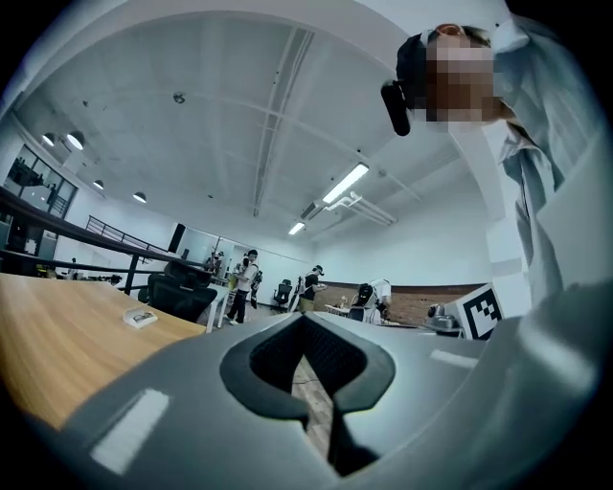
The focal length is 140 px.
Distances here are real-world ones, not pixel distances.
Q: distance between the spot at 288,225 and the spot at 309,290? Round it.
3.6 m

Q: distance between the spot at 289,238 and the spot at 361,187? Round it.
3.7 m

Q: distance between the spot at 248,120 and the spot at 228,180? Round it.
2.4 m

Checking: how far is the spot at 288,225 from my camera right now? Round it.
6.0 m

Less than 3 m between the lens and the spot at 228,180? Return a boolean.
false

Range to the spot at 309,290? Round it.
2.9 m

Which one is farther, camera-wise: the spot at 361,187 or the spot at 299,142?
the spot at 361,187

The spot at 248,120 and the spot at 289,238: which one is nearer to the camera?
the spot at 248,120

